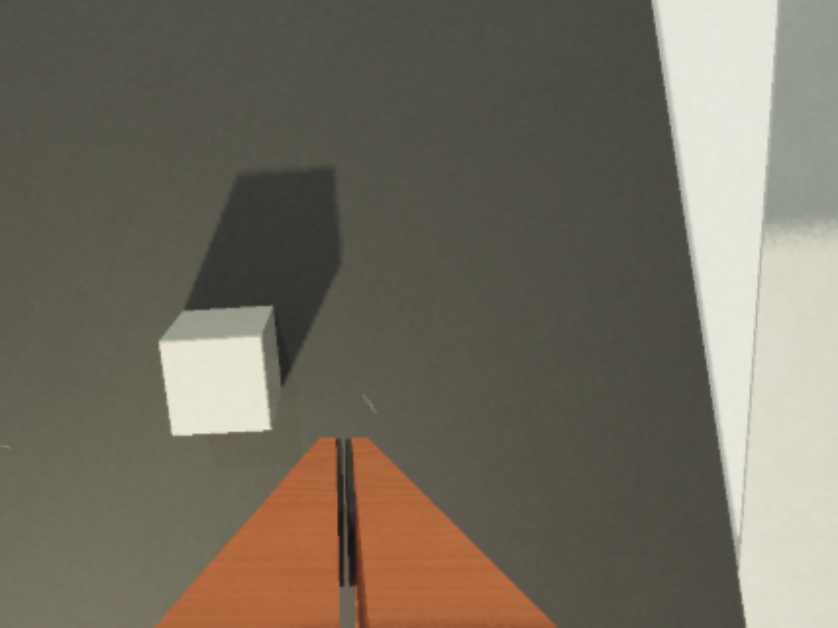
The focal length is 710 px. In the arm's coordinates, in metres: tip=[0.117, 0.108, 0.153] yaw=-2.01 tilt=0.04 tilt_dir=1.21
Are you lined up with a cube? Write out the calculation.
Cube: pixel (222, 369)
Going straight down, the gripper lands at: (348, 344)
Gap right in the image ≈ -0.034 m
Gap up in the image ≈ 0.002 m
Image right, in the arm's axes = (cos(yaw), sin(yaw)) = (cos(-2.01), sin(-2.01)) = (-0.425, -0.905)
Image up, in the arm's axes = (-sin(yaw), cos(yaw)) = (0.905, -0.425)
Move = gap right × image right + gap up × image up = -0.034 × (-0.425, -0.905) + 0.002 × (0.905, -0.425) = (0.016, 0.030) m
Goal = tip + move = (0.117, 0.108) + (0.016, 0.030) = (0.133, 0.138) m
Length of the move = √(0.016² + 0.030²) = 0.034 m
Lined up (within 0.02 m)? 0.034 ≥ 0.02, so no
